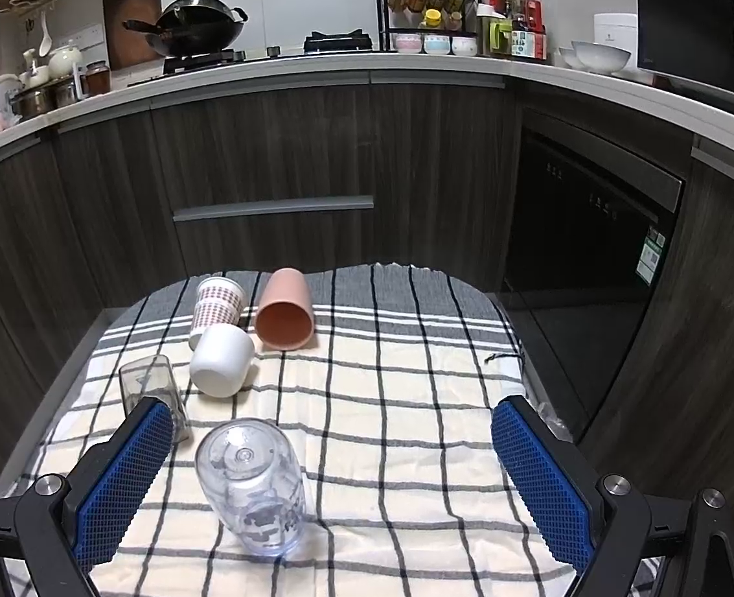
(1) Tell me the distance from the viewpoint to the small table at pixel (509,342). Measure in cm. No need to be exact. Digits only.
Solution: 52
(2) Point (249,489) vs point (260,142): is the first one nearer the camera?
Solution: Yes
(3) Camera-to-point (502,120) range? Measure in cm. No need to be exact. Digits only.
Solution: 98
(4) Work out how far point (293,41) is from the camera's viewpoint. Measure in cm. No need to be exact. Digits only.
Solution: 130
